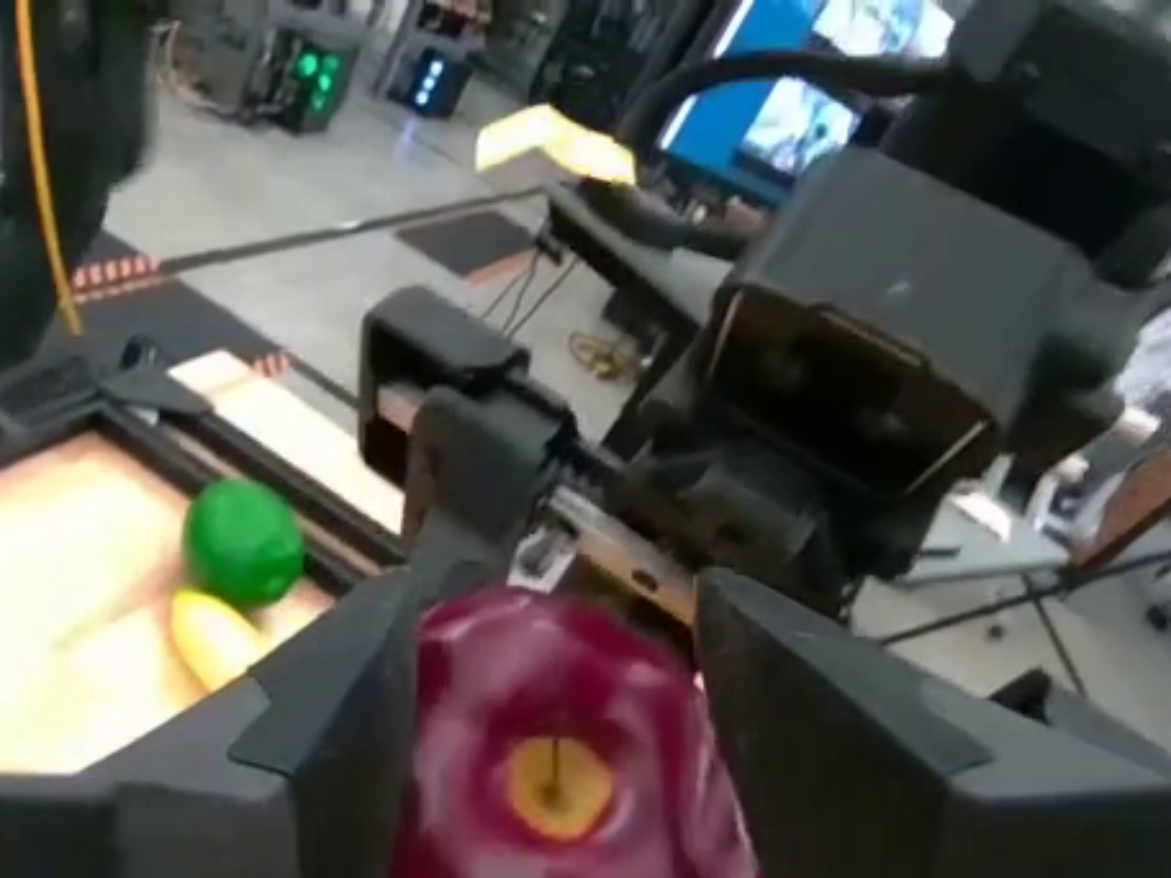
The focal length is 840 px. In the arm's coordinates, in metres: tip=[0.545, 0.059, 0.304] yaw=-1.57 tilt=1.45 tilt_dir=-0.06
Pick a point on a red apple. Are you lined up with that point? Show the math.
Red apple: pixel (573, 817)
Spot straight below the gripper: (540, 629)
Offset right in the picture ≈ 0.010 m
Offset up in the picture ≈ -0.018 m
Picture right, in the arm's axes = (cos(yaw), sin(yaw)) = (cos(-1.57), sin(-1.57)) = (0.001, -1.000)
Picture up, in the arm's axes = (-sin(yaw), cos(yaw)) = (1.000, 0.001)
Move = offset right × picture right + offset up × picture up = 0.010 × (0.001, -1.000) + (-0.018) × (1.000, 0.001) = (-0.018, -0.010) m
Goal = tip + move = (0.545, 0.059) + (-0.018, -0.010) = (0.527, 0.049) m
Length of the move = √((-0.018)² + (-0.010)²) = 0.021 m
Lined up (within 0.02 m)? 0.021 ≥ 0.02, so no
